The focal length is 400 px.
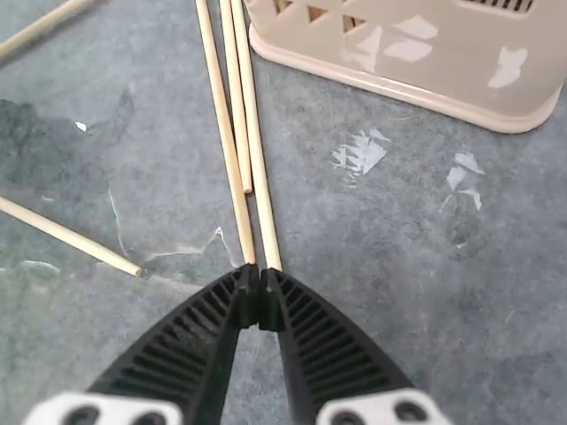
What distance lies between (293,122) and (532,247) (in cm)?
11.4

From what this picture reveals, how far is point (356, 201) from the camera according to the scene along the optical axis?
0.173 meters

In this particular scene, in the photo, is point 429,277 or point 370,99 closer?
point 429,277

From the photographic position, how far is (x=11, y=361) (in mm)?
171

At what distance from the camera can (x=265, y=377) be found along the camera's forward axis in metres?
0.155

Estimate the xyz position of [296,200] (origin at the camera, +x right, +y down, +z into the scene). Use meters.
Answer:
(0.002, -0.006, 0.177)

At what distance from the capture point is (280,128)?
7.50 inches

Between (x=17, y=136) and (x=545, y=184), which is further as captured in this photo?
(x=17, y=136)

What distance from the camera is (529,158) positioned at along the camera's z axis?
0.552 feet

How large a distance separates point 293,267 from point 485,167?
0.091 m

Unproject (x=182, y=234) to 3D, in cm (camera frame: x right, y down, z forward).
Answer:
(-4.9, 1.0, 18.0)

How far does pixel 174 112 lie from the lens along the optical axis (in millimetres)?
203

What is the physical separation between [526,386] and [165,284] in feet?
0.473

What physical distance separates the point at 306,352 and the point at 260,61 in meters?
0.159

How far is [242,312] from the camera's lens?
11.8 centimetres

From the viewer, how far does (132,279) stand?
176 mm

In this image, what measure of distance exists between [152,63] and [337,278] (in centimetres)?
15.2

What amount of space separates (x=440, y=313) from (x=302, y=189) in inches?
2.99

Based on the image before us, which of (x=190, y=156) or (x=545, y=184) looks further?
(x=190, y=156)

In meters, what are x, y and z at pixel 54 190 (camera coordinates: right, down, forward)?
(-0.117, -0.011, 0.198)

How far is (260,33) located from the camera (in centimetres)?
19.3
